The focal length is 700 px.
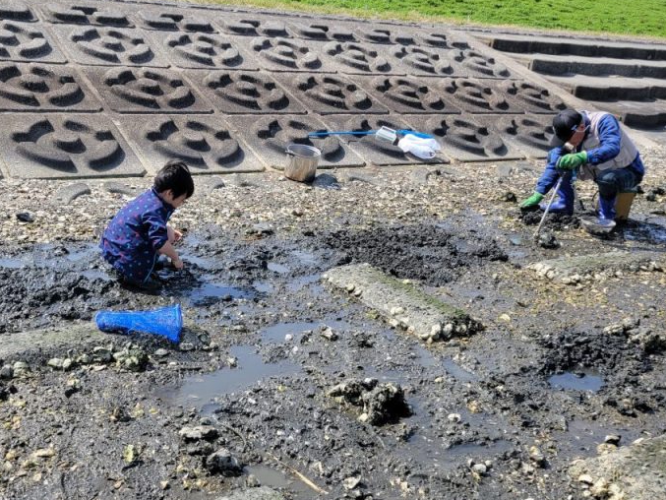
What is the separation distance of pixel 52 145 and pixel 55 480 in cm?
509

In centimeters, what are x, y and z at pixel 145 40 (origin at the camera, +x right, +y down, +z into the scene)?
(-273, -303, 1004)

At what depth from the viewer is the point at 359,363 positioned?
4.46 metres

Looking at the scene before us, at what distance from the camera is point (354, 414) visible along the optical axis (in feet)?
12.9

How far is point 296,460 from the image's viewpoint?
11.5 ft

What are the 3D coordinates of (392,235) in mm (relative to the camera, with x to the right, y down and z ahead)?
(557, -136, 6786)

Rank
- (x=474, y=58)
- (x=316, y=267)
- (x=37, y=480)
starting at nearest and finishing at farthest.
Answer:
(x=37, y=480), (x=316, y=267), (x=474, y=58)

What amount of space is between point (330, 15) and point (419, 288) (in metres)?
9.38

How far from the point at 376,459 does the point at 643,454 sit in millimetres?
1327

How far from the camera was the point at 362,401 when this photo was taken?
3.98 m

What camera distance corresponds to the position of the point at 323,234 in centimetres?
660

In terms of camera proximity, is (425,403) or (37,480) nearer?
(37,480)

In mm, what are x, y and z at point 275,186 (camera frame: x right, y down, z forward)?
(-632, -699, 7715)

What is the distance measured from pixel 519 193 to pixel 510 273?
8.88 feet

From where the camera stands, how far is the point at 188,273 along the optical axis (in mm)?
5445

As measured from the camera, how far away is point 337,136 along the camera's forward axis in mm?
9258

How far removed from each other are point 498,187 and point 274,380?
5.47 meters

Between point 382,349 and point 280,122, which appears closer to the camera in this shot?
point 382,349

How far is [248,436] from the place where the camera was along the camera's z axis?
11.9 ft

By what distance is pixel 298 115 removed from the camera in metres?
9.59

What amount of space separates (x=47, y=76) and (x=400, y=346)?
605 centimetres

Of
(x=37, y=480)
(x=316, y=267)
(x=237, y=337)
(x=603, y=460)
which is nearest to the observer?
(x=37, y=480)

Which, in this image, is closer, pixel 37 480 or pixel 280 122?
pixel 37 480
